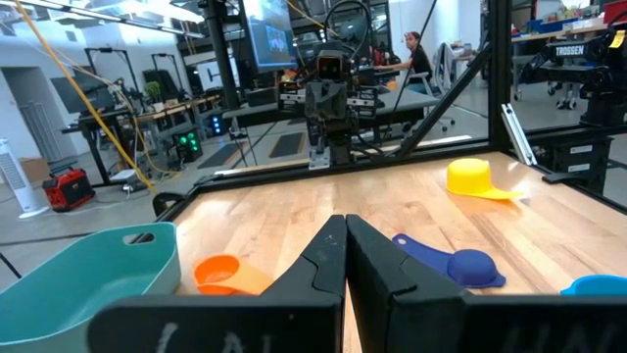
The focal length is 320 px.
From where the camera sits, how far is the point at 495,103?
0.690m

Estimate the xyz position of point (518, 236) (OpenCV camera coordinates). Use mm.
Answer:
(261, 73, 406)

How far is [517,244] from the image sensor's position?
0.391 metres

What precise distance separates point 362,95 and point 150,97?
4.892 m

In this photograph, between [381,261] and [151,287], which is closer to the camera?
[381,261]

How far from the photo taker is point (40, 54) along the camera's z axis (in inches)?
189.97

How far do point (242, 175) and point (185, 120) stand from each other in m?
4.953

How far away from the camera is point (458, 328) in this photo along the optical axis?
0.124ft

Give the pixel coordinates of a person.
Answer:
(416, 53)

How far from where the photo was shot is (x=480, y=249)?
1.297ft

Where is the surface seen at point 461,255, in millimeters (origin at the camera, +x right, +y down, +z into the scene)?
(167, 86, 361)

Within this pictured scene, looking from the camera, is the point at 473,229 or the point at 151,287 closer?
the point at 151,287

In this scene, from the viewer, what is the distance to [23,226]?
3.295m

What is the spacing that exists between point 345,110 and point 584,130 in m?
0.554

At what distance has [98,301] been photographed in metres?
0.416

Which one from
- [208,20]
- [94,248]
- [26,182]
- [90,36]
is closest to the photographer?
[94,248]

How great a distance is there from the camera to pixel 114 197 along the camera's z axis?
12.267 ft

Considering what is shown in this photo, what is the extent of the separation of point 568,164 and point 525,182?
27.5 cm
